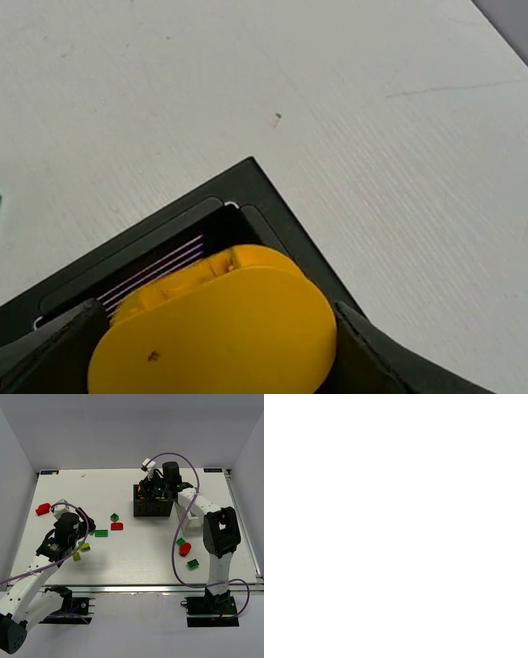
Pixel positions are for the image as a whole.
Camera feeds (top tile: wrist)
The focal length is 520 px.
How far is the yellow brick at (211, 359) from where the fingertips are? The yellow brick at (211, 359) is located 2.8 cm from the end effector's fingertips.
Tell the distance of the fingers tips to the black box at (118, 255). The distance from the fingertips to the black box at (118, 255) is 4.0 cm.
